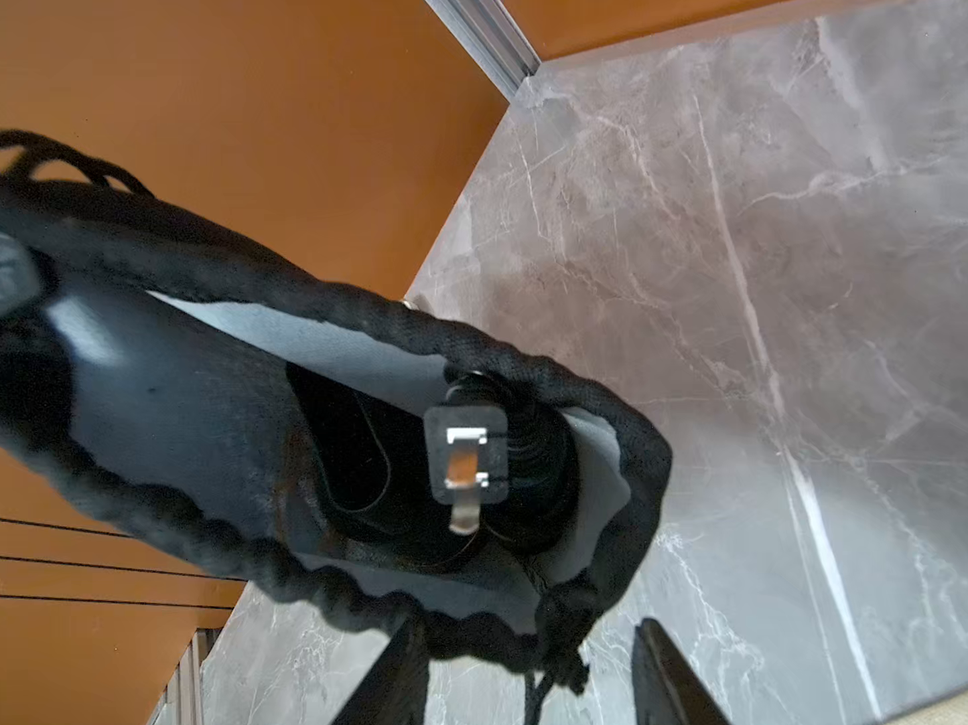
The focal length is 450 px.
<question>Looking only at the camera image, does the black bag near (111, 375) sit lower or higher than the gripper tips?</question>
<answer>Higher.</answer>
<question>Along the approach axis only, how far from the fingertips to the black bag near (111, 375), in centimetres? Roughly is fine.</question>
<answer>3 centimetres.</answer>
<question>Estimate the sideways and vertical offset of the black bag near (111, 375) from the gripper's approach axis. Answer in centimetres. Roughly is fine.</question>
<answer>10 centimetres left; 4 centimetres up.</answer>
